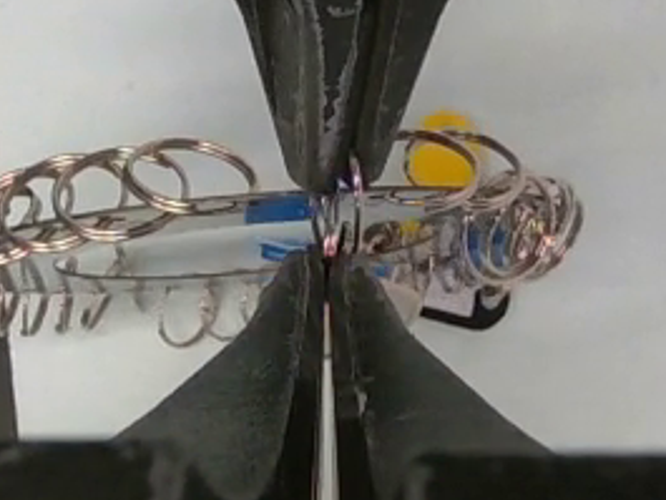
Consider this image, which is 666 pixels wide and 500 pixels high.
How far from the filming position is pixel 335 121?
0.141 metres

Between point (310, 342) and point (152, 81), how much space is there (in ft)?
0.722

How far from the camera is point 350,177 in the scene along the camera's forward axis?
6.05 inches

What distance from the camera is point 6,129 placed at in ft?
0.991

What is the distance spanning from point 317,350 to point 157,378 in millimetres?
201

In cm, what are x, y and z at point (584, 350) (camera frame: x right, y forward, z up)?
(8.0, 31.6, -3.1)

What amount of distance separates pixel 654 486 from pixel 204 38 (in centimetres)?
29.4

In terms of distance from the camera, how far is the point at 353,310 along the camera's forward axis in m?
0.116

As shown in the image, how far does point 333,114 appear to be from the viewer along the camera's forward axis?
0.140 meters

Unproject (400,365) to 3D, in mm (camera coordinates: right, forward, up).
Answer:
(7, 99, -11)

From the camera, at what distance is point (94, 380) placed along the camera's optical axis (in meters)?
0.295

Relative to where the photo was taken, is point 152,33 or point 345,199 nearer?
point 345,199

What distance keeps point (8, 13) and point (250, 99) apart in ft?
0.267

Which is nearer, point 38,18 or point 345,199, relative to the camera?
point 345,199

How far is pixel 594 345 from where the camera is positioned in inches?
12.46

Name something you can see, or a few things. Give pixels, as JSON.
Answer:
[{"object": "keyring", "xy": [89, 212]}]

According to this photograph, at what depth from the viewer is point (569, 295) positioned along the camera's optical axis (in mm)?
318

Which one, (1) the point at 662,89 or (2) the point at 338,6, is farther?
(1) the point at 662,89
